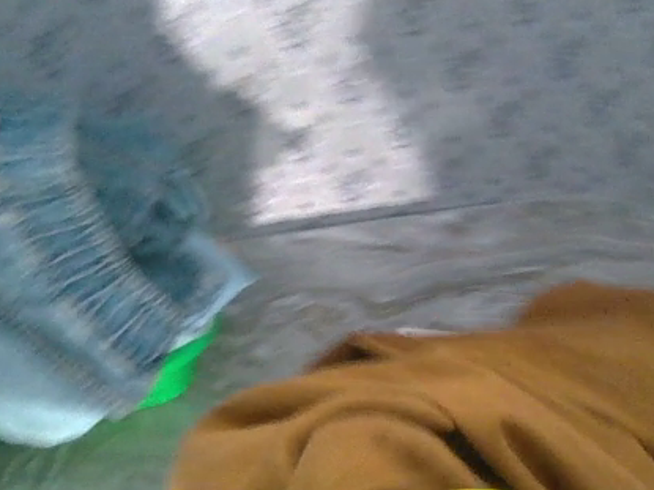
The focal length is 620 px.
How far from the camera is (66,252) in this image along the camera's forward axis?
414 mm

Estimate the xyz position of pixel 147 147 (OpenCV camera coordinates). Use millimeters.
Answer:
(-151, -81, 521)

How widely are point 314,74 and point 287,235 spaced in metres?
0.186

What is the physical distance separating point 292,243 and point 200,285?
9.16 inches

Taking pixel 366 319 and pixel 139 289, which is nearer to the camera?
pixel 139 289

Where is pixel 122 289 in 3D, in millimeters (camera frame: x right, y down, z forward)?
(-144, 31, 429)

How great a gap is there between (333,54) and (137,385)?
373 mm

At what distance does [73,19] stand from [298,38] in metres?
0.204

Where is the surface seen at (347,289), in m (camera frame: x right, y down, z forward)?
(0.021, 0.048, 0.659)

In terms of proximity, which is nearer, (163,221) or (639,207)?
(163,221)

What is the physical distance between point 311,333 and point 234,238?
0.170 m

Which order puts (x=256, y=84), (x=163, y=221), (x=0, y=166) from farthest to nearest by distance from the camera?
1. (x=256, y=84)
2. (x=163, y=221)
3. (x=0, y=166)

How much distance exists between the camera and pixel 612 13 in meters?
0.653

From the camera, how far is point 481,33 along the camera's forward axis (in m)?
0.640

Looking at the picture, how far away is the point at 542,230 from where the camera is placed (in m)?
0.724

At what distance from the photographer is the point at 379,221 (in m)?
0.741

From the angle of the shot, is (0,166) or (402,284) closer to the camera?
(0,166)

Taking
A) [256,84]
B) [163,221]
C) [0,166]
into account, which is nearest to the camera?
[0,166]

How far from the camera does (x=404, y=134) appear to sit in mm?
699

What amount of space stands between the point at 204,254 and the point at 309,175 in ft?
0.756

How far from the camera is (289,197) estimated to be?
2.372 feet

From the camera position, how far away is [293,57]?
2.023 feet

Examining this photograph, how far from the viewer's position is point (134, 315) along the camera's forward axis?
0.429m
